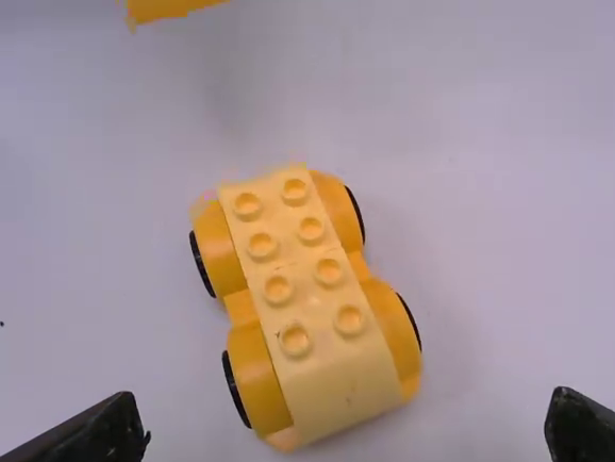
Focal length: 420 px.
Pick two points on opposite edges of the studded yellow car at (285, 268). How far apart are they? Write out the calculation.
Physical span: about 8.6 cm
Edges: (248, 180), (351, 426)
Span in the image = sqrt((351 - 248)^2 + (426 - 180)^2) = 267 px
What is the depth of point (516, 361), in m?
0.154
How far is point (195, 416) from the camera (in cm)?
14.3
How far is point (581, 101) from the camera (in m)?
0.220
